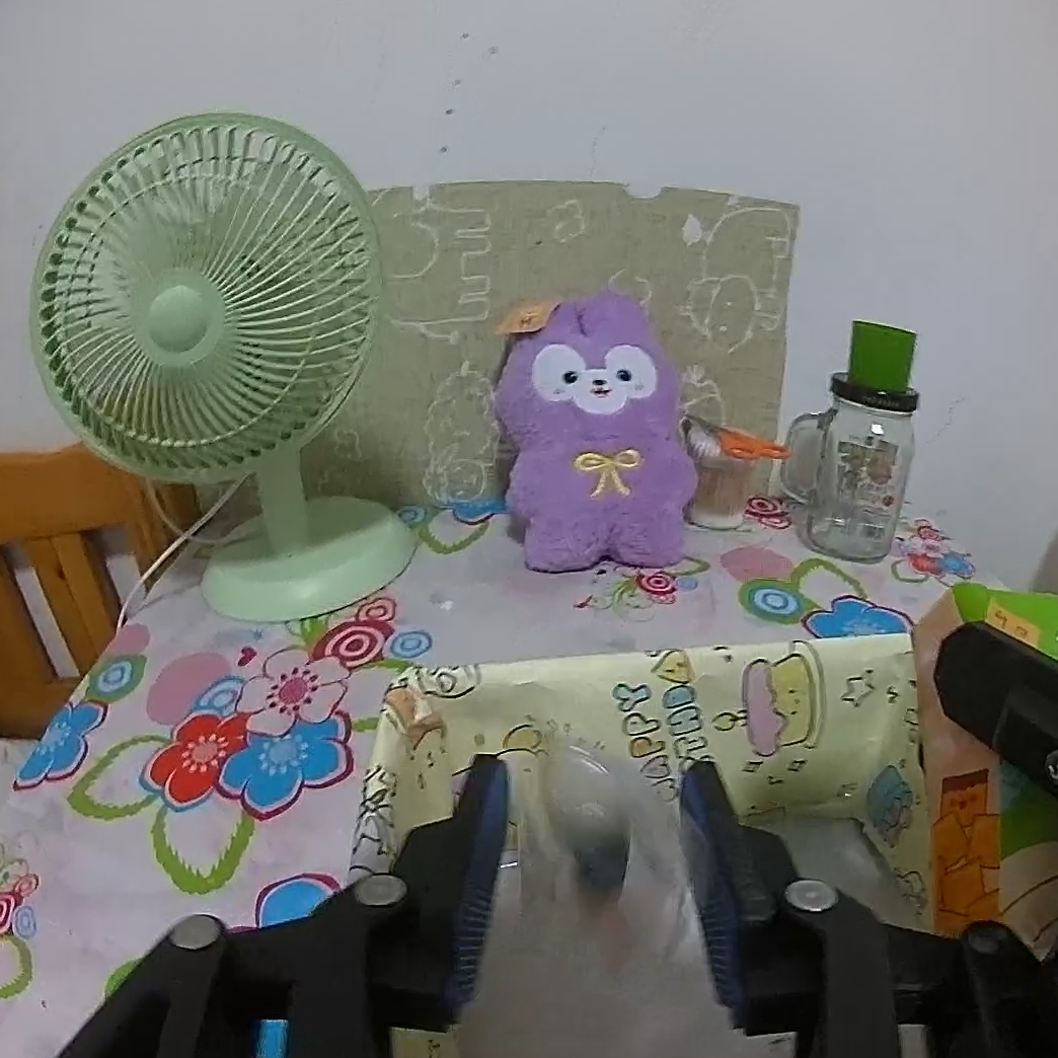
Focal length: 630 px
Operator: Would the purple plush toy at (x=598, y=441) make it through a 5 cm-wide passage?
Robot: No
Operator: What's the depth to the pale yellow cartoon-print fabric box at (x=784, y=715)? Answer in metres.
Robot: About 0.210 m
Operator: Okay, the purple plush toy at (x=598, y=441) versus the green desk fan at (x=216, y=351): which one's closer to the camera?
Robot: The green desk fan
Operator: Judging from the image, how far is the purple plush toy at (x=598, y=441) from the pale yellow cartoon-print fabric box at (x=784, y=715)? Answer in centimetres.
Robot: About 26.5 cm
